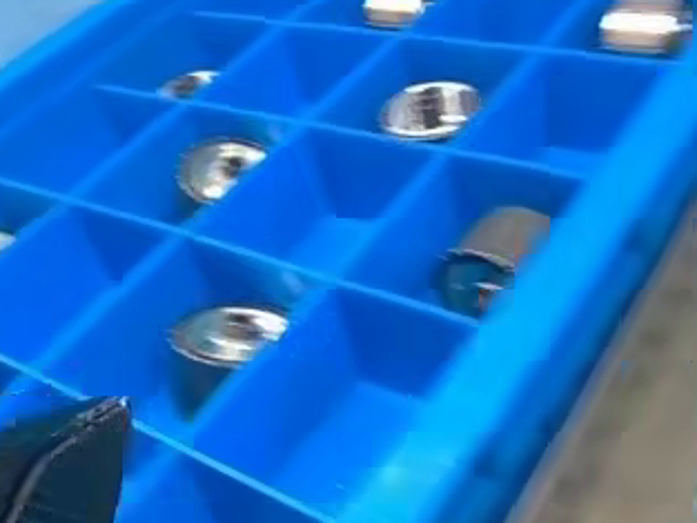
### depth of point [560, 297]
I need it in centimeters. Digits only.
17.1

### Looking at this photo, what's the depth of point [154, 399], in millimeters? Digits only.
246

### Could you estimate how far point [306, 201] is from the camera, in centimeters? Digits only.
28.4

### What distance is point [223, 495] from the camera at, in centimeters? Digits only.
19.1

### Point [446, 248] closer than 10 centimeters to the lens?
No

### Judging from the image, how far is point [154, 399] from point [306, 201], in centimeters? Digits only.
8.1

